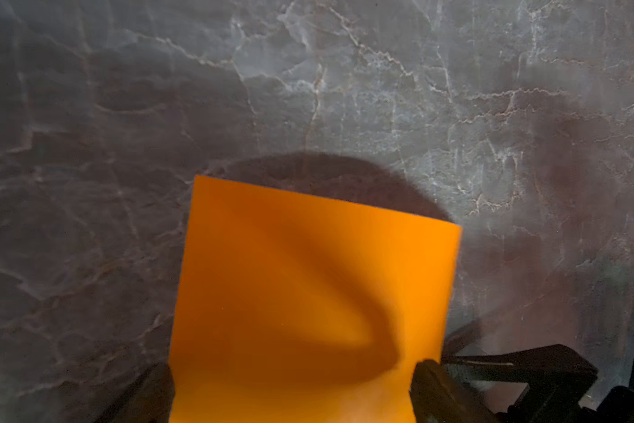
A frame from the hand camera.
Input: In which direction and by how much should the end effector translate sideways to align with the paper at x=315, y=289, in millimeters? Use signs: + is right.
Output: 8
Input: What's the z-distance of the paper from the camera, in millimeters?
Output: 114
Input: vertical offset of the paper from the tool axis in the gripper frame, in millimeters? Positive means down.
Output: -10
